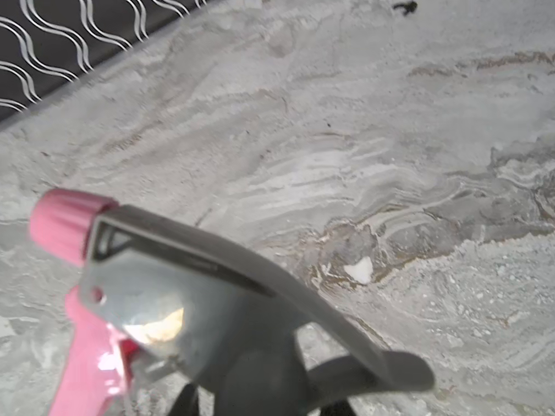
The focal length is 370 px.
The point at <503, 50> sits 0.31 meters from the camera.
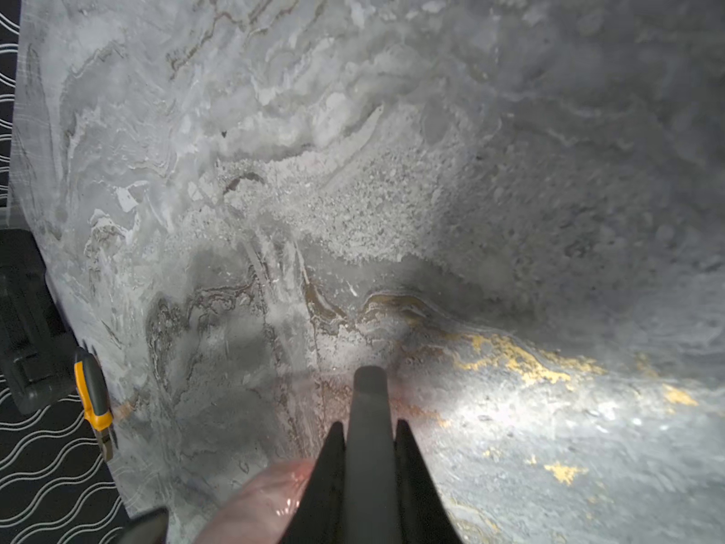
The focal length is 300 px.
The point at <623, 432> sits 0.10 meters from the camera.
